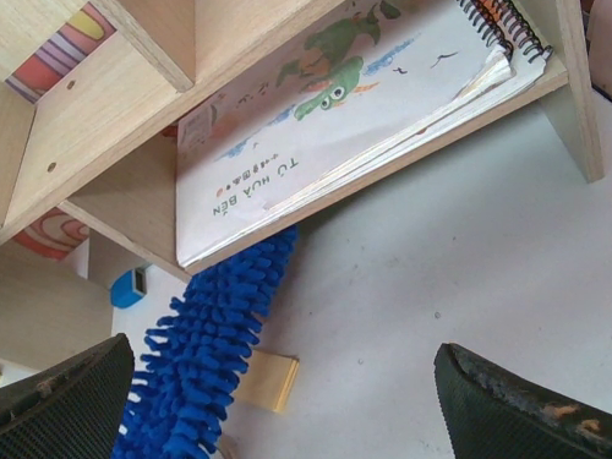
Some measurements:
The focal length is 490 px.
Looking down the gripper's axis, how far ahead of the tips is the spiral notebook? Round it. The spiral notebook: 26 cm.
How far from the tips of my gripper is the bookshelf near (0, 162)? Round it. The bookshelf near (0, 162) is 33 cm away.
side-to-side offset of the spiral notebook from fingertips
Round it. My estimate is 7 cm right.
